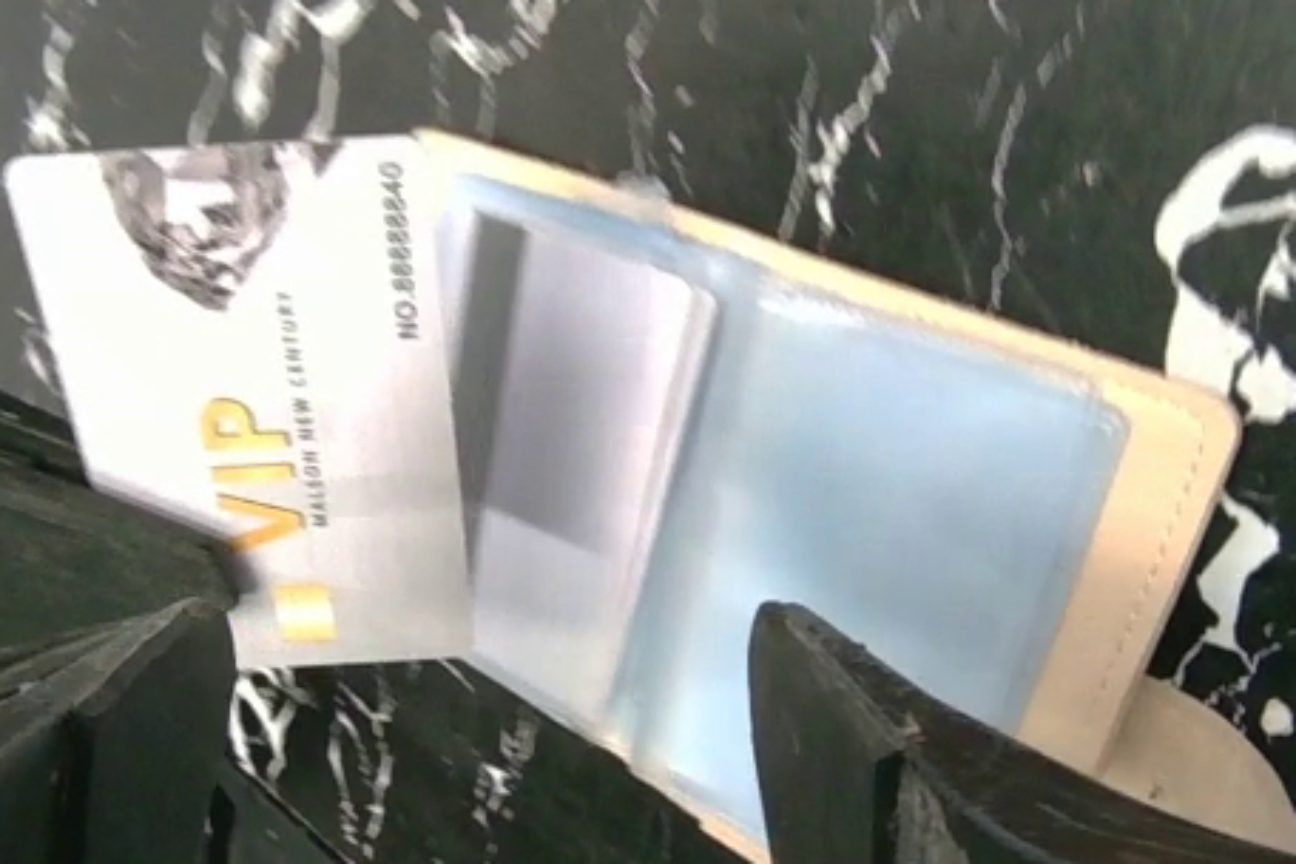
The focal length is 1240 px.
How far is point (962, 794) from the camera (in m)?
0.085
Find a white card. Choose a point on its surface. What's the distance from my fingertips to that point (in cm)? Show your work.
Where the fingertips would meet: pixel (480, 630), depth: about 14.9 cm
White card: pixel (228, 260), depth: about 16.3 cm
Ahead = object depth - fingertip depth = 16.3 - 14.9 = 1.4 cm
Right of the fingertips: about -3.4 cm
Down from the fingertips: about -4.7 cm
Straight-line distance = sqrt(ahead^2 + right^2 + down^2) = sqrt(1.4^2 + (-3.4)^2 + (-4.7)^2) = 6.0 cm
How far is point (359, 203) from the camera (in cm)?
16.0
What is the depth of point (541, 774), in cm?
26.1
